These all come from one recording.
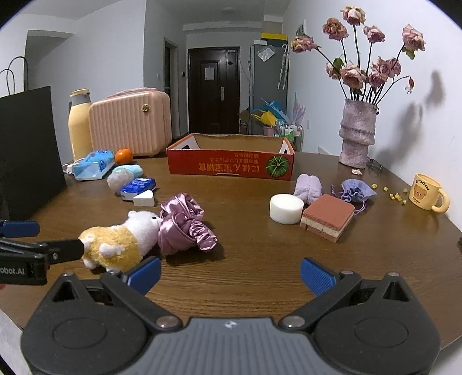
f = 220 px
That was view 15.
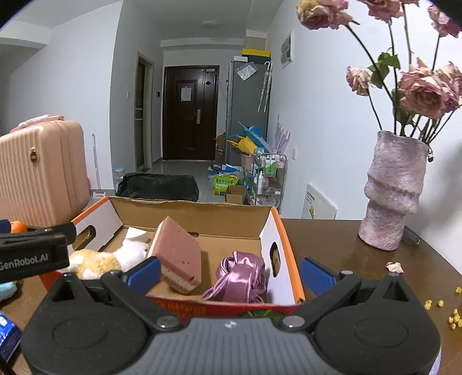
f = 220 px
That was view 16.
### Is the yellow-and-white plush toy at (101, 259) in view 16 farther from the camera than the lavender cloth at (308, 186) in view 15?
Nope

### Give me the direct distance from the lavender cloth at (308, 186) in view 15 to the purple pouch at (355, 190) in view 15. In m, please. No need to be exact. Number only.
0.11

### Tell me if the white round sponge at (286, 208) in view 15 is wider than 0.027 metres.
Yep

